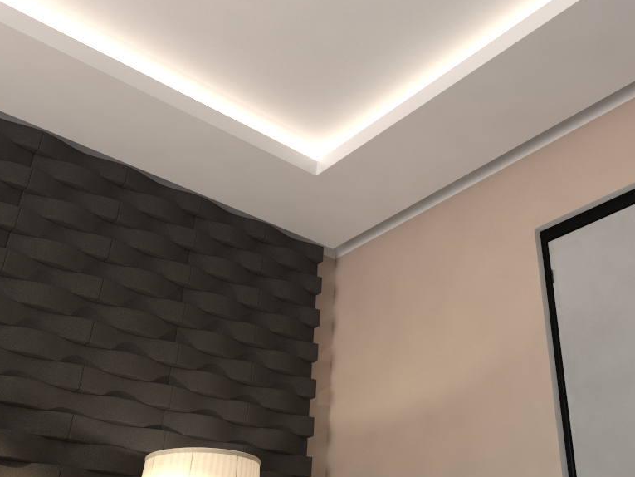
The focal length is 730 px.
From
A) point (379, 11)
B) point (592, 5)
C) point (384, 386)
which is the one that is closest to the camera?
point (592, 5)

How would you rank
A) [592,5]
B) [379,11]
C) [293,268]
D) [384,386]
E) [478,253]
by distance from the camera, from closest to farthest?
[592,5]
[379,11]
[478,253]
[384,386]
[293,268]

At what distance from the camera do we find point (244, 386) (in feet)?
12.2

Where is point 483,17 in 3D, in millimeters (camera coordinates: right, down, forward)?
(677, -909, 2910)

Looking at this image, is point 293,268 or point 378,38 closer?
point 378,38

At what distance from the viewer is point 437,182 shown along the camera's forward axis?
3.68m

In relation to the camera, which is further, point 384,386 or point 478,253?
point 384,386

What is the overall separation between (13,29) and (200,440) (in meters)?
1.88

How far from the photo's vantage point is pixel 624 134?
2.98 m

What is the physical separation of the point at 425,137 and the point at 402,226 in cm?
80

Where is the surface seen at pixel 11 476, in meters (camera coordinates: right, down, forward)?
(-1.12, 0.88, 2.94)

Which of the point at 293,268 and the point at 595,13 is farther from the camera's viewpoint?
the point at 293,268

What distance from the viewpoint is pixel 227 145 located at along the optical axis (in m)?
3.51

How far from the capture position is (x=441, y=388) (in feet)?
11.1

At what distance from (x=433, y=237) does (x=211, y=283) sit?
3.78ft

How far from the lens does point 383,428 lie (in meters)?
3.63

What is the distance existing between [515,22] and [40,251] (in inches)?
87.3

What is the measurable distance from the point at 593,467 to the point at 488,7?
6.06 feet

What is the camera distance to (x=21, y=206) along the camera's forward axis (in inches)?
132

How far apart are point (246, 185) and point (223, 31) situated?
3.02 ft

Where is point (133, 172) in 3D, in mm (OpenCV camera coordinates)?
(-879, -322, 3705)

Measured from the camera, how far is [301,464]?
12.2ft

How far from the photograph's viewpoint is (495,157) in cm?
346
